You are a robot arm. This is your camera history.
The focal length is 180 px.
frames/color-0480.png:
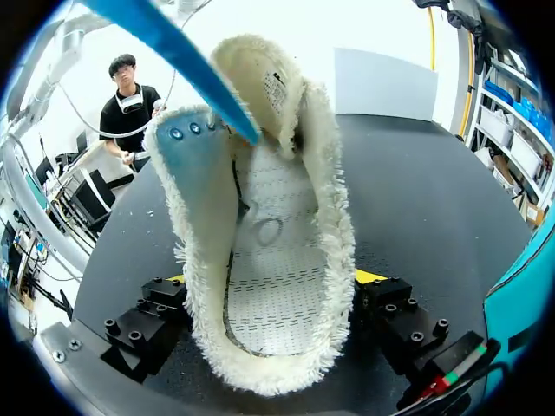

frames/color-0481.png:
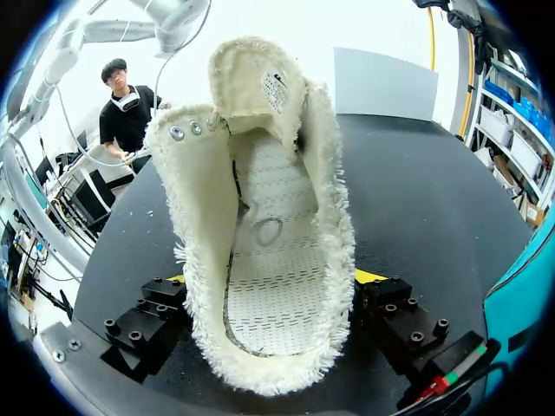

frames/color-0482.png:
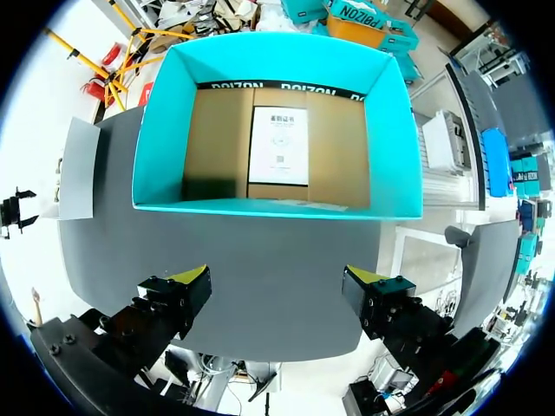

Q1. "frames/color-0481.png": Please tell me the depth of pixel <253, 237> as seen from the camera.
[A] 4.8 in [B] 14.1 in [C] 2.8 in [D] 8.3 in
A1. [A]

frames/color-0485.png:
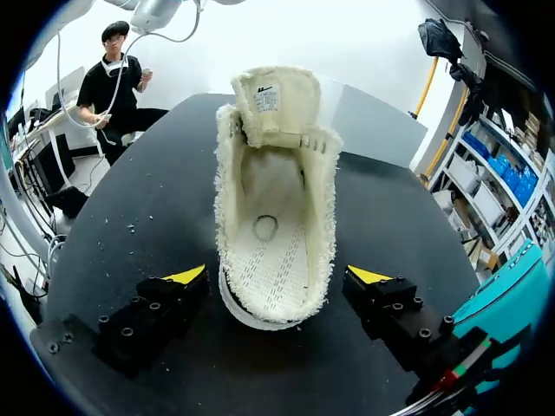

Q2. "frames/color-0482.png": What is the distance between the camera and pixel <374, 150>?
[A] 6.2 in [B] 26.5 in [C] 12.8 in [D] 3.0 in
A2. [C]

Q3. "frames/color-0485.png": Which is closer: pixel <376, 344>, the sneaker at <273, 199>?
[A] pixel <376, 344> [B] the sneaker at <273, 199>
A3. [A]

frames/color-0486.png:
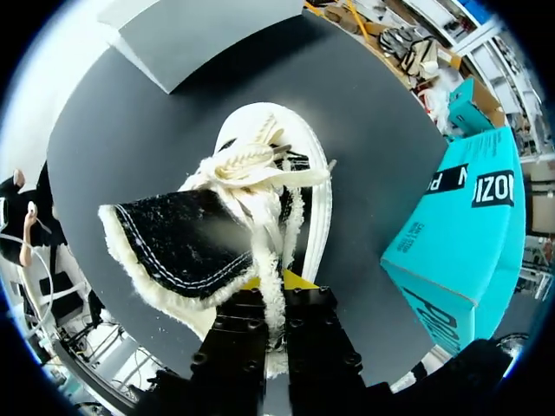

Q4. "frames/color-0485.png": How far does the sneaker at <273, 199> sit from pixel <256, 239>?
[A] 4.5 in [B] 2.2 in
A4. [B]

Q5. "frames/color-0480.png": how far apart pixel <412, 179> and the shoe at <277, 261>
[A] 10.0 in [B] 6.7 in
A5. [B]

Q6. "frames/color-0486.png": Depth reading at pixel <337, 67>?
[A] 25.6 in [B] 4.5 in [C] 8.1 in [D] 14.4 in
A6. [C]

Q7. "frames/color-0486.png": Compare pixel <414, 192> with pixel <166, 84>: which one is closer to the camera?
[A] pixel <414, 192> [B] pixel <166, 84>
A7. [B]

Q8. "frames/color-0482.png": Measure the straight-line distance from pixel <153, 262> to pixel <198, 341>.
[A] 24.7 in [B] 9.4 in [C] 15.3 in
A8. [B]

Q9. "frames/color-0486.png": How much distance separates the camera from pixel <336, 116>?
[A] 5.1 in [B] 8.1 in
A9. [B]

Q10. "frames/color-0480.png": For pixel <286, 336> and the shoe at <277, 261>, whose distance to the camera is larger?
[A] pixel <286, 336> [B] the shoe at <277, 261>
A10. [B]

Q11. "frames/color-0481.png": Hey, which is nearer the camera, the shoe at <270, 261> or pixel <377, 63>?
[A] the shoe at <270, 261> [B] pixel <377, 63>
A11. [A]

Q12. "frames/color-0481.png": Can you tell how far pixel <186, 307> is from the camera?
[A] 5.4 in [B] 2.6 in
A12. [B]

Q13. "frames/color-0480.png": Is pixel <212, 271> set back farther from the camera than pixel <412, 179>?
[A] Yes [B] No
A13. [B]

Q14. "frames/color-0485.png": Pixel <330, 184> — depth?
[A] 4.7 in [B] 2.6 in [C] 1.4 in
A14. [A]

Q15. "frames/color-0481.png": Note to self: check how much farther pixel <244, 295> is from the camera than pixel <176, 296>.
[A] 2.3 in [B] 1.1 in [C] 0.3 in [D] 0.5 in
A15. [B]

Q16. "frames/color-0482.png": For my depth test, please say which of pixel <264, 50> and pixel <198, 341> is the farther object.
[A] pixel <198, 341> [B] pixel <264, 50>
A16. [A]

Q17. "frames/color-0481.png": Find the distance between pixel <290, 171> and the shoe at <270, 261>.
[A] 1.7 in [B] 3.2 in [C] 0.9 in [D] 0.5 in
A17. [B]

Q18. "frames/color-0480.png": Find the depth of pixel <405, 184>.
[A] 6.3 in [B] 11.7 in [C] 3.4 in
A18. [A]

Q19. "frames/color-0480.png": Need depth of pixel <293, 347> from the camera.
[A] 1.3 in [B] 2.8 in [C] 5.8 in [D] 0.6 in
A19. [B]

